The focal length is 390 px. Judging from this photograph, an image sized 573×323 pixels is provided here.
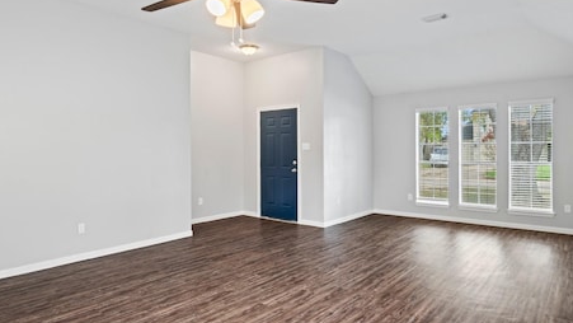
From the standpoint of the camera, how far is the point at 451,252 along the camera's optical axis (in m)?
5.06

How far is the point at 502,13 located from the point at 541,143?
2573mm

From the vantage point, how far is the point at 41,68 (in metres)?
4.17

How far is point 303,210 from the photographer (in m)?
6.79

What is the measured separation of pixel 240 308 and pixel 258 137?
4.50m

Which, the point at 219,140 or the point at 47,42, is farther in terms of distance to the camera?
the point at 219,140

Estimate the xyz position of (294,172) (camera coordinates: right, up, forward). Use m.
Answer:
(0.12, -0.18, 6.89)

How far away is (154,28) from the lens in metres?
5.21

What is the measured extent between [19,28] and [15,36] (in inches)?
3.7

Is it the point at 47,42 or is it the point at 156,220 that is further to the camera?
the point at 156,220

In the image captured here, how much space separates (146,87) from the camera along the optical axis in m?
5.16

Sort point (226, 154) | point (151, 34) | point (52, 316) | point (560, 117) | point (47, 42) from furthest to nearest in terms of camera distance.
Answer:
point (226, 154) → point (560, 117) → point (151, 34) → point (47, 42) → point (52, 316)

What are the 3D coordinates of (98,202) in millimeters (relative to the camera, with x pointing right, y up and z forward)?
(-2298, -501, 4700)

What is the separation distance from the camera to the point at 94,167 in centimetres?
465

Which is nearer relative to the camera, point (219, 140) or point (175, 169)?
point (175, 169)

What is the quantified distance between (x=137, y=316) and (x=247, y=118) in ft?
16.4

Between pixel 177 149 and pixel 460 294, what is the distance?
3.93 meters

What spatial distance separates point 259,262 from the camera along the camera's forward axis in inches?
179

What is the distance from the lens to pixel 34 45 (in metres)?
4.10

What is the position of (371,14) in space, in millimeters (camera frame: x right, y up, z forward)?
(1049, 1825, 4836)

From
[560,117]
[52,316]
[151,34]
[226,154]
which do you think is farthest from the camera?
[226,154]

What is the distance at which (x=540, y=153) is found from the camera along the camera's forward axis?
633 centimetres

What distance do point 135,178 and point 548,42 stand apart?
593 cm
